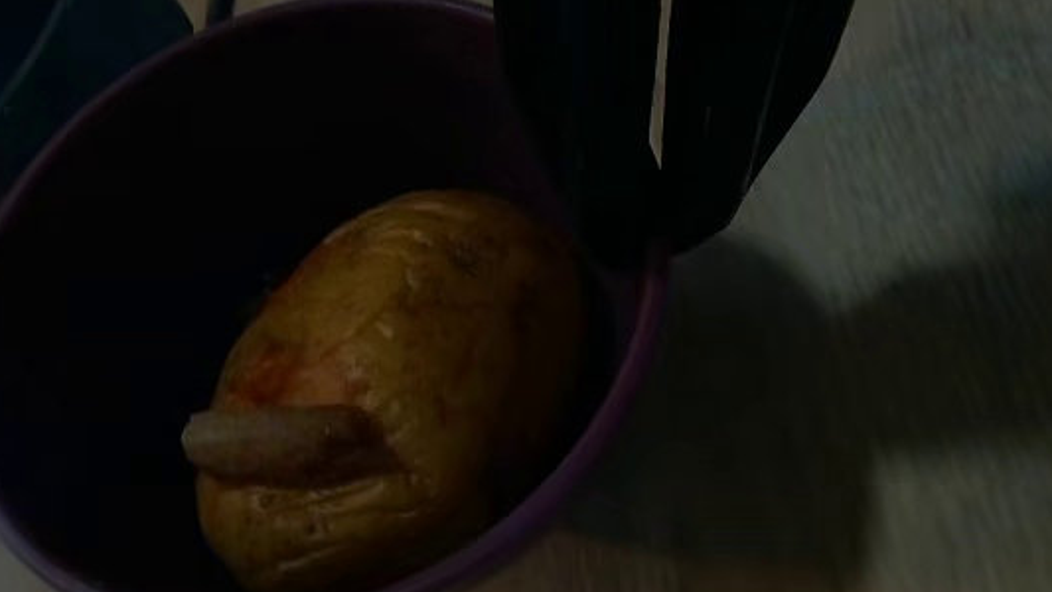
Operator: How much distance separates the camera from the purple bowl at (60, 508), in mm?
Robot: 103 millimetres
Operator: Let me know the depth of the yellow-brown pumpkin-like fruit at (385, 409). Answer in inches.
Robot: 4.0 inches
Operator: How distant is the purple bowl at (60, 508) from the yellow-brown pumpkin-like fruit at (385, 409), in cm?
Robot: 4.6 centimetres
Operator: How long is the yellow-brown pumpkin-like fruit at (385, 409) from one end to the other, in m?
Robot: 0.067 metres
